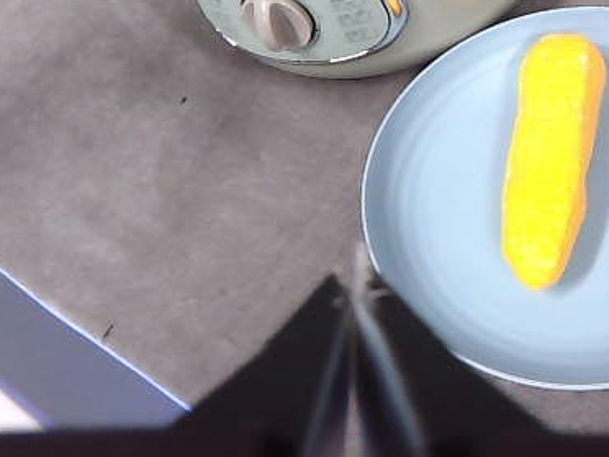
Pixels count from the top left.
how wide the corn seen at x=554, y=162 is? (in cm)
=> 3.6
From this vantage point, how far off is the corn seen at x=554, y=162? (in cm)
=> 33.6
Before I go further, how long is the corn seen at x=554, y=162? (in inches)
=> 5.0
